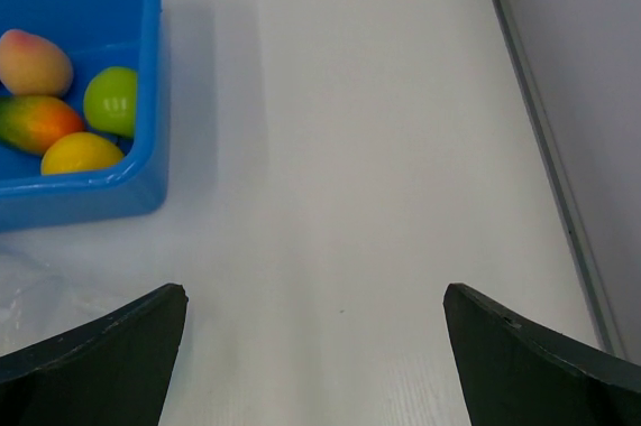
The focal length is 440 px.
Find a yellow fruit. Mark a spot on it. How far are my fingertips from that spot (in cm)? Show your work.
Where the fingertips would meet: at (313, 291), depth ≈ 14.9 cm
Yellow fruit: at (81, 151), depth ≈ 41.2 cm
Ahead = object depth − fingertip depth = 41.2 − 14.9 = 26.3 cm
Right of the fingertips ≈ -22.5 cm
Down from the fingertips ≈ -9.5 cm
Straight-line distance = √(ahead² + right² + down²) = √(26.3² + (-22.5)² + (-9.5)²) = 35.9 cm
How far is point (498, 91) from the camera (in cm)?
53.0
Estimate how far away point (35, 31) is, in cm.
53.1
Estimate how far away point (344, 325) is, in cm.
42.4
